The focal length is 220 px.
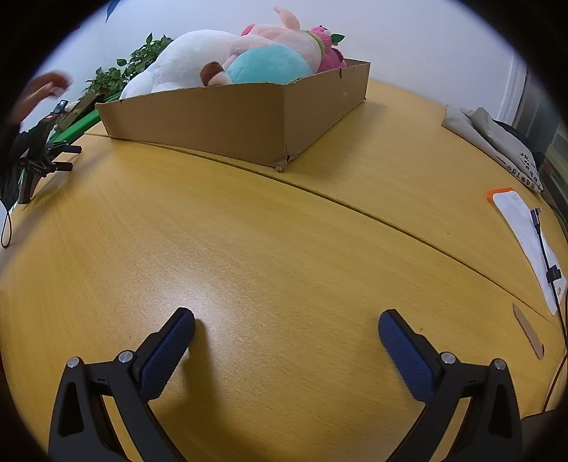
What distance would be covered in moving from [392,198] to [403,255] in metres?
0.060

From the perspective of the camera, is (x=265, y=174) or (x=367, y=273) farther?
(x=265, y=174)

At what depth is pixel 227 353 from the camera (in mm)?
103

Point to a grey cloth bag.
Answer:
(492, 139)

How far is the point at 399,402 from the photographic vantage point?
82 mm

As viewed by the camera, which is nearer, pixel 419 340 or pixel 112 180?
pixel 419 340

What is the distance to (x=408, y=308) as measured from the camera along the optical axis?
114 mm

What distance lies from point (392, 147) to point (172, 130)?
10.67 inches

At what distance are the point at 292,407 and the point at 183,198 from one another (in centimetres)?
17.4

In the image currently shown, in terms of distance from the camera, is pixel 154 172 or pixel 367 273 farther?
pixel 154 172

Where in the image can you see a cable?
(536,219)

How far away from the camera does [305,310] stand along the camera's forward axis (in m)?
0.117

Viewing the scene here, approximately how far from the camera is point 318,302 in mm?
120

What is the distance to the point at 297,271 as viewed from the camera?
132 mm

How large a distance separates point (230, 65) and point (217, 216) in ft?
0.452

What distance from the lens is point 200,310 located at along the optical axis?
0.380ft

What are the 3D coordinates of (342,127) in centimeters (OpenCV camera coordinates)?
(7.9, -16.2, 26.1)

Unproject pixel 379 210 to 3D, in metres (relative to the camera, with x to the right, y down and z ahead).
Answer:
(0.075, -0.028, 0.162)

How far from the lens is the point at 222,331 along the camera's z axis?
11.0cm
